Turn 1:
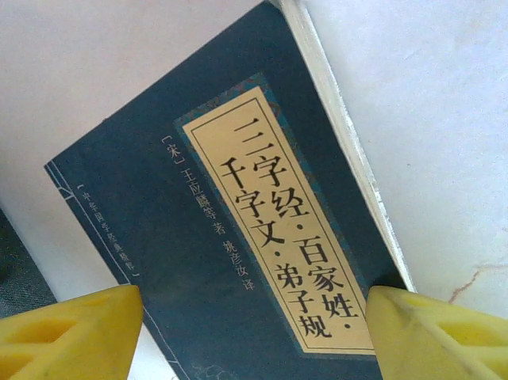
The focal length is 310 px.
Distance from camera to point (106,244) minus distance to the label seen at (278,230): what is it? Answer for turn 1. Taking the label seen at (278,230) as the reference, point (106,244) is farther away by 1.8 inches.
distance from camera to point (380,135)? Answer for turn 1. In camera coordinates, point (380,135) has a depth of 3.2 inches.
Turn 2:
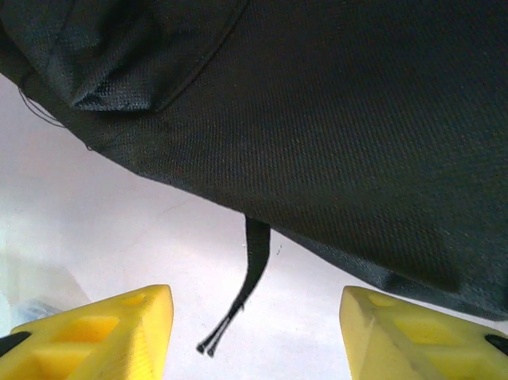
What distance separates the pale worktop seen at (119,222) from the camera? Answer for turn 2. The pale worktop seen at (119,222) is at a depth of 10.1 inches.
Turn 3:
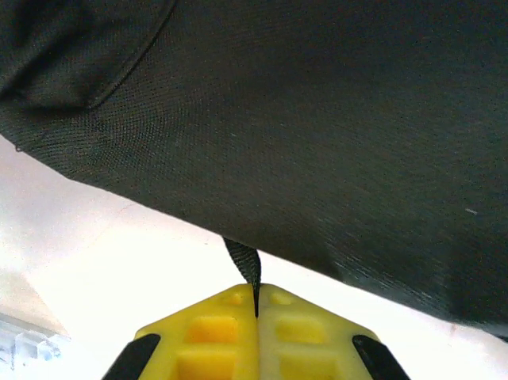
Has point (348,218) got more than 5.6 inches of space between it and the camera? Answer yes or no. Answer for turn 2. No
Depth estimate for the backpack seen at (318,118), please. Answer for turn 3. Seen from the camera, the backpack seen at (318,118) lies at a depth of 5.6 inches.
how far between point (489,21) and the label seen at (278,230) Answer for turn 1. The estimated distance from the label seen at (278,230) to point (489,21) is 2.8 inches.
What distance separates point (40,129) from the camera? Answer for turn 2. The scene depth at point (40,129) is 11.8 inches.
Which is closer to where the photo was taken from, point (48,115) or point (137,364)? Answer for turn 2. Looking at point (48,115) and point (137,364), the camera sits closer to point (137,364).
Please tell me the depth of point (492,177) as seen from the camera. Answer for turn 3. The range from the camera to point (492,177) is 4.9 inches.
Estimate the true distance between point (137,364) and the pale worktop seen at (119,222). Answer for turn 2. Point (137,364) and the pale worktop seen at (119,222) sit about 8.1 inches from each other.
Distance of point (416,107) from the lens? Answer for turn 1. Point (416,107) has a depth from the camera of 2.9 inches.
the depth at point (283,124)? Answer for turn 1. The range from the camera to point (283,124) is 3.4 inches.
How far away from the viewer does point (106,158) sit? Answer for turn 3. From the lens, point (106,158) is about 6.5 inches away.
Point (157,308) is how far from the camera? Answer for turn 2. Looking through the camera, point (157,308) is about 3.2 inches away.
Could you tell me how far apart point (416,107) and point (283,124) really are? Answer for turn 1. Between point (416,107) and point (283,124), the distance is 1.3 inches.
